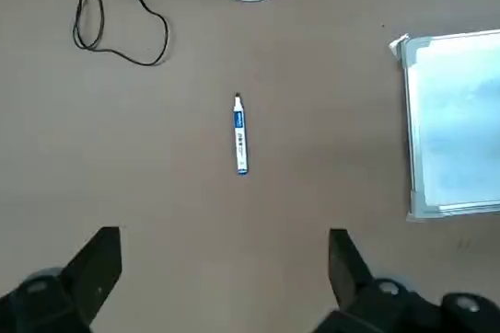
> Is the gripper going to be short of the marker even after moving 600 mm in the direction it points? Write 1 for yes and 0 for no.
0
